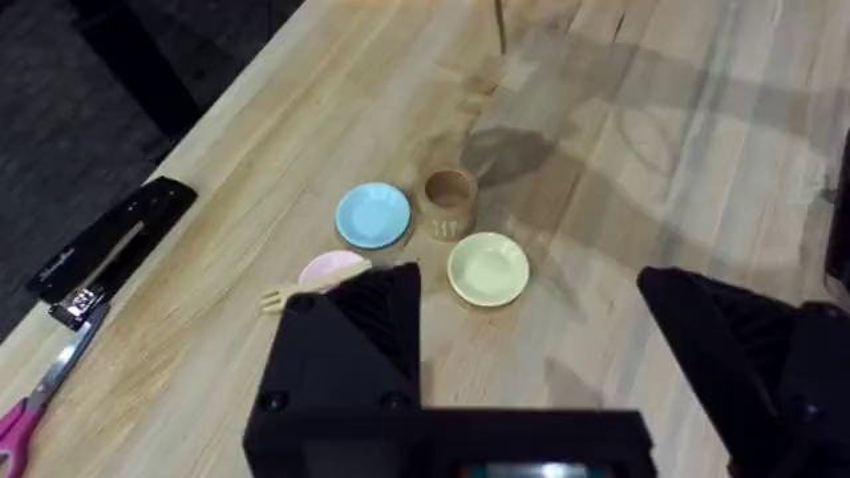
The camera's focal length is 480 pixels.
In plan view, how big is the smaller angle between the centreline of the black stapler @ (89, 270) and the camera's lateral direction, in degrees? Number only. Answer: 60
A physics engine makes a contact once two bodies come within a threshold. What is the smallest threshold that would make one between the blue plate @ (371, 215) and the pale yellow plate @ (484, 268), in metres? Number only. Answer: 0.057
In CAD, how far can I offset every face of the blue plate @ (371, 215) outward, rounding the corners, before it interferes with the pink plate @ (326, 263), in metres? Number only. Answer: 0.011
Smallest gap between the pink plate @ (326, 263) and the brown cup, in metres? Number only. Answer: 0.070
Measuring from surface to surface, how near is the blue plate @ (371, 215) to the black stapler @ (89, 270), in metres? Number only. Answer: 0.165
